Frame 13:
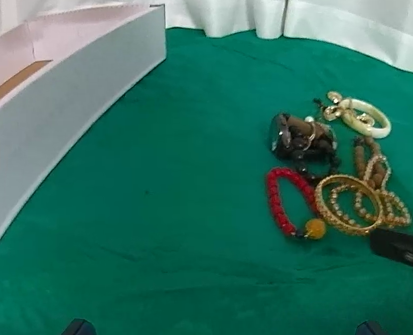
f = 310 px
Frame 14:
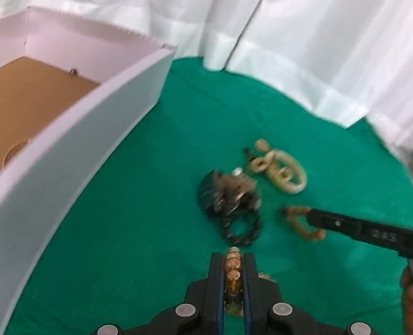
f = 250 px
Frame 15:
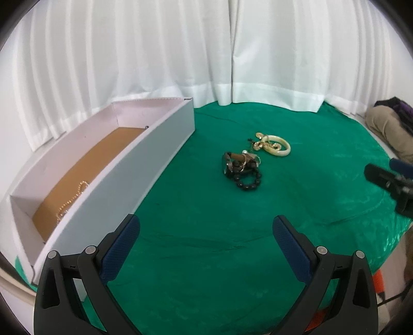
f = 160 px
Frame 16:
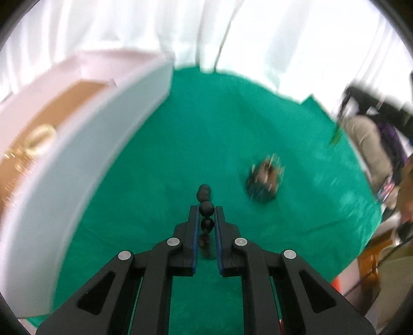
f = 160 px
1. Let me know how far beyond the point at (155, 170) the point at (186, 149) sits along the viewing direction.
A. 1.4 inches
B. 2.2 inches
A
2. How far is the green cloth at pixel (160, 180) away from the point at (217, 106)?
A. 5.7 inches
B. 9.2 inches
B
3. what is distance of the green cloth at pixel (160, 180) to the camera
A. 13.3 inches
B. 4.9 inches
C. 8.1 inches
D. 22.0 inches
C
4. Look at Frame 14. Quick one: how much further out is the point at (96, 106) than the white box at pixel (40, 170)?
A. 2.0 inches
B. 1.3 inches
A
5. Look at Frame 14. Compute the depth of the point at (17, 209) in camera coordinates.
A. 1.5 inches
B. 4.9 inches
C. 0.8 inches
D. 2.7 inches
B
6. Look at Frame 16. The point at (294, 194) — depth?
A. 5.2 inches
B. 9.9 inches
B
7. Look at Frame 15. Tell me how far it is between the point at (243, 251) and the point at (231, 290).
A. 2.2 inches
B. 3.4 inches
A
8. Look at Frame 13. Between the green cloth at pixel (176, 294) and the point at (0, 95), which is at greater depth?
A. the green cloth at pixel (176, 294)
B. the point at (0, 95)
B
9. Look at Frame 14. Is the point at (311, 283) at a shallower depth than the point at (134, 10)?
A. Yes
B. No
A
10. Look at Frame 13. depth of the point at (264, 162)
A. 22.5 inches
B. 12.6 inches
B
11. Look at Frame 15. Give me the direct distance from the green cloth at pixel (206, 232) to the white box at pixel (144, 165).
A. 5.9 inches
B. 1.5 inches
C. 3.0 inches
A
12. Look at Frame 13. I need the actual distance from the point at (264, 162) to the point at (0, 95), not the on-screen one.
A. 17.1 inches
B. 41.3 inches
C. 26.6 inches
A
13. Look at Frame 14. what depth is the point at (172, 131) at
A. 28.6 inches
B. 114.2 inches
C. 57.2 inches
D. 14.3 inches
D
